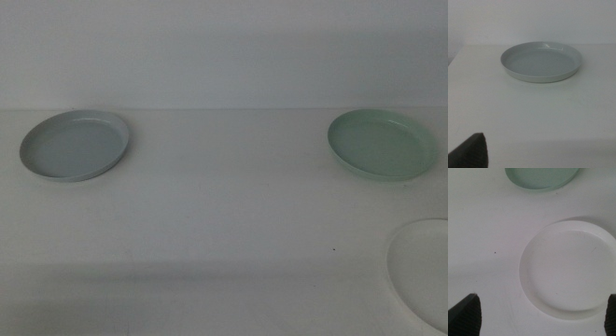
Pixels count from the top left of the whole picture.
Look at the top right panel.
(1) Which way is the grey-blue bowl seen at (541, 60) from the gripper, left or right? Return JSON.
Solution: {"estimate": "left"}
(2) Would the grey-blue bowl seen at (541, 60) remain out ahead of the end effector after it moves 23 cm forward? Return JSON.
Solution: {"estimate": true}
